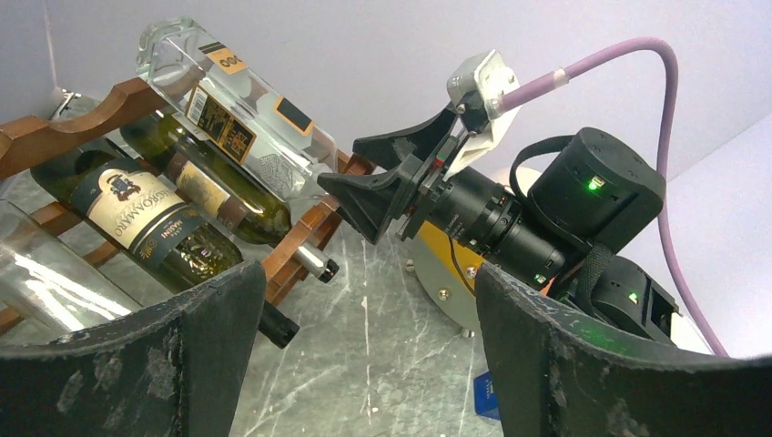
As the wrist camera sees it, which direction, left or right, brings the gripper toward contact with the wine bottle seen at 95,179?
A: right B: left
B
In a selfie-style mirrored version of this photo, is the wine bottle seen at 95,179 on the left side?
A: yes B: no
B
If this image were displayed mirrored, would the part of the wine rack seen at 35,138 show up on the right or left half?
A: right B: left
A
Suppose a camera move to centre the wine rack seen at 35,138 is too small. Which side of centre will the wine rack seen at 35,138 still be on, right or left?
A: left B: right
A
